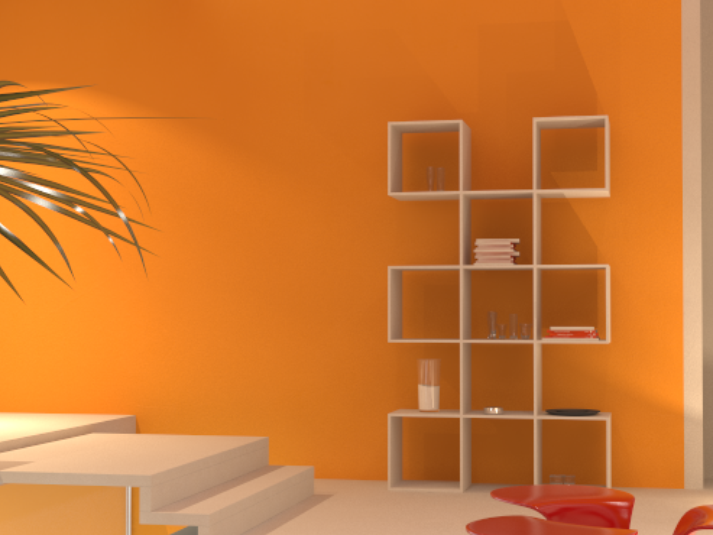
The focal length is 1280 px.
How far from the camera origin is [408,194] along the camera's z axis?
22.8 ft

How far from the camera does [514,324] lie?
6.88 m

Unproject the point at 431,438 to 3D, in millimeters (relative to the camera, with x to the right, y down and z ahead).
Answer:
(428, 975, 7278)

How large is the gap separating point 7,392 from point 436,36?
11.0 ft

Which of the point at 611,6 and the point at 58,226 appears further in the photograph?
the point at 58,226

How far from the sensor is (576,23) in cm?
718

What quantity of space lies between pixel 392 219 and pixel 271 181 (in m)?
0.76

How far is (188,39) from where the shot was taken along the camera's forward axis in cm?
769

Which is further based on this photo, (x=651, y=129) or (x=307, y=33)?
(x=307, y=33)

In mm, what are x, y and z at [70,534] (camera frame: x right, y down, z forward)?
(-1535, 1431, 6886)

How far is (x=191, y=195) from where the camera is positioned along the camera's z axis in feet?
25.1

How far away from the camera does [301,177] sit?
750cm

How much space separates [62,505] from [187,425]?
1.02m

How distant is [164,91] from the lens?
304 inches

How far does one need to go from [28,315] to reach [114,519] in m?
1.37

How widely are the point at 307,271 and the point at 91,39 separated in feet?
6.43

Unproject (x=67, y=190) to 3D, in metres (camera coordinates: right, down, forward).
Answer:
(-0.73, -0.19, 3.24)

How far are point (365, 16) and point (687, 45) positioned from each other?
1.83 meters

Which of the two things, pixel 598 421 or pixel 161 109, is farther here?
pixel 161 109

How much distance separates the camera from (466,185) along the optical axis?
7.05 m

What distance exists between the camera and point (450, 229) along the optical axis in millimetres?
7297
